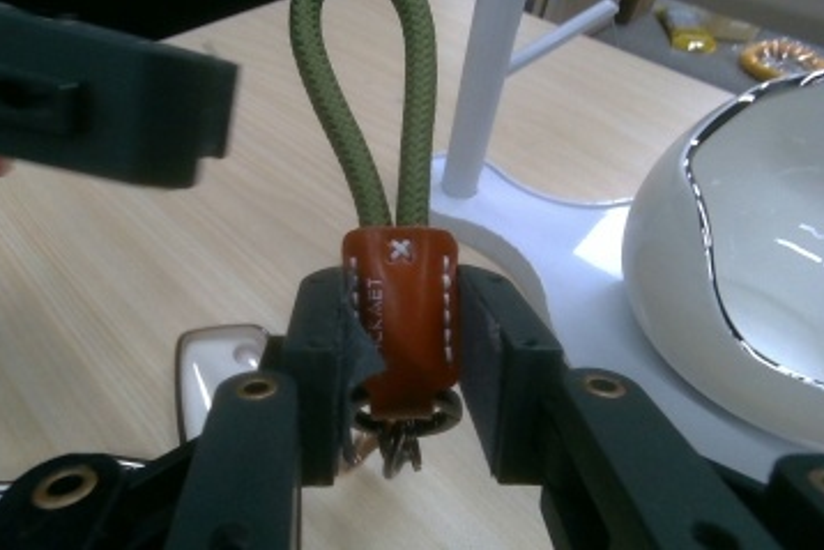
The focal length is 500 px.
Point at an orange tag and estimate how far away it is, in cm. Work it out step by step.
Position in the image: (399, 256)
Edges: (400, 226), (400, 417)
Apparent span = 417 − 226 = 191 px
Actual span ≈ 3.2 cm
Depth = focal length × actual span ÷ apparent span = 500 × 3.2 ÷ 191 = 8.4 cm
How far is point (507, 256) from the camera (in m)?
0.254
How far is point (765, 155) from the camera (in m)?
0.194
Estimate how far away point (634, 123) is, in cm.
35.1
